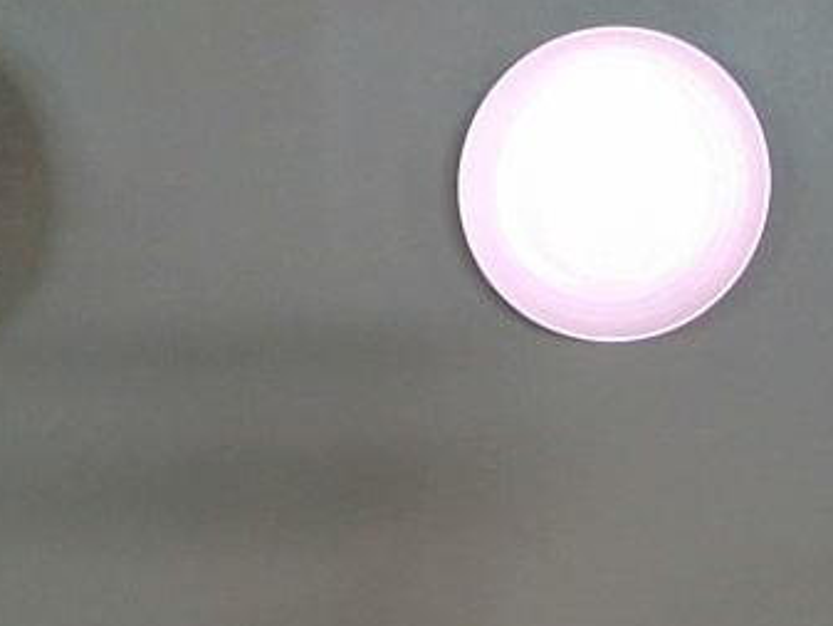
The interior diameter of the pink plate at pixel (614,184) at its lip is 7.1 inches.
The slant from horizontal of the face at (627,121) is 0 deg.
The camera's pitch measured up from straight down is 10 deg.
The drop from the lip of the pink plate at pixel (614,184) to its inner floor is 0.5 inches.
